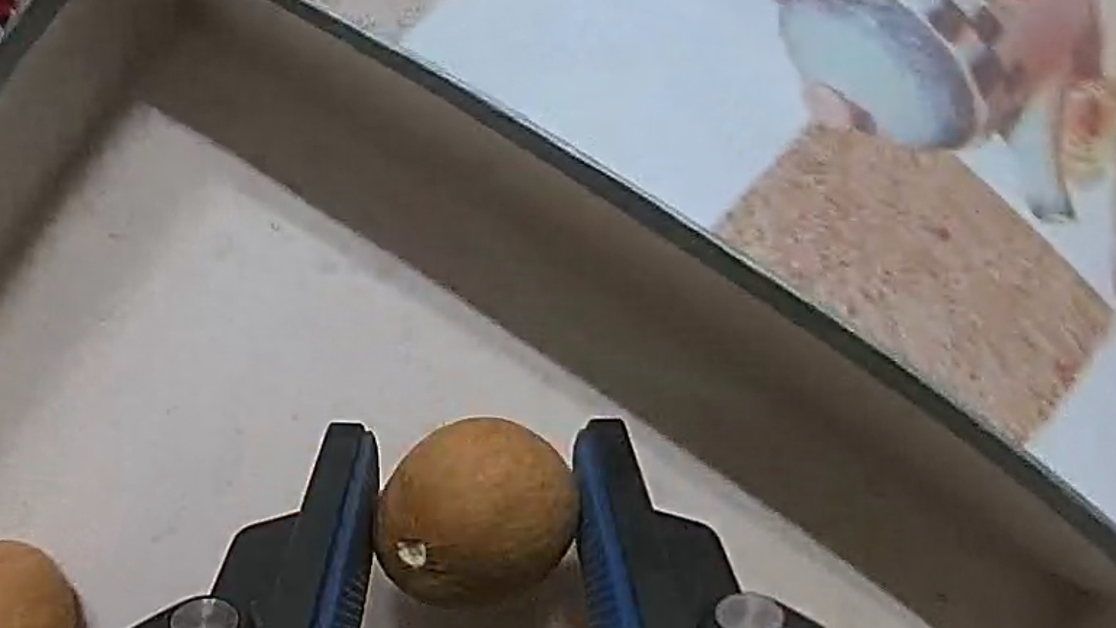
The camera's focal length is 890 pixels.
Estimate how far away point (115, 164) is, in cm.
16.7
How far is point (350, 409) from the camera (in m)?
0.144
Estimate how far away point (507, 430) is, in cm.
11.3
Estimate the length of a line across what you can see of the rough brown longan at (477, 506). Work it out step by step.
Physical size ≈ 2.4 cm
Edge pixels: (477, 416), (477, 604)
Size in pixels = 604 - 416 = 188 px
